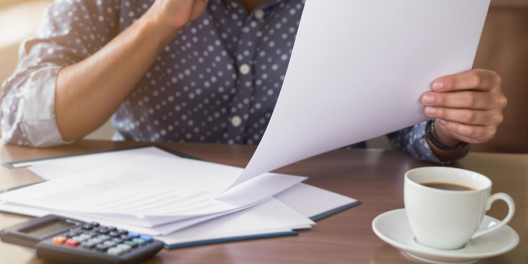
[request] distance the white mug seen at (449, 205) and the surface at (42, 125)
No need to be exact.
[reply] 611 mm
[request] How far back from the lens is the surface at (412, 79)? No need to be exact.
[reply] 985 mm
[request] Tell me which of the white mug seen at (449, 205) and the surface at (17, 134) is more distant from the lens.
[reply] The surface at (17, 134)
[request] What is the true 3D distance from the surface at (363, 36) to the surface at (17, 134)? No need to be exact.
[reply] 530 mm
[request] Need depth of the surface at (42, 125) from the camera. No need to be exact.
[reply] 1174 mm
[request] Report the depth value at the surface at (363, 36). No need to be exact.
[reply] 915 mm
